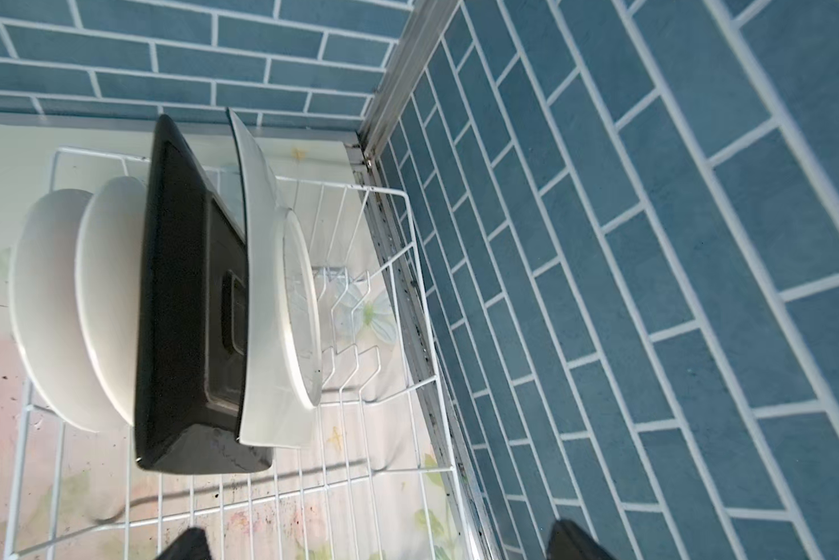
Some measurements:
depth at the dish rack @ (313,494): 41.7 cm
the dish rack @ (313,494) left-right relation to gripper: left
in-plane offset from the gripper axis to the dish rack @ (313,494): 6.1 cm left, then 25.4 cm down
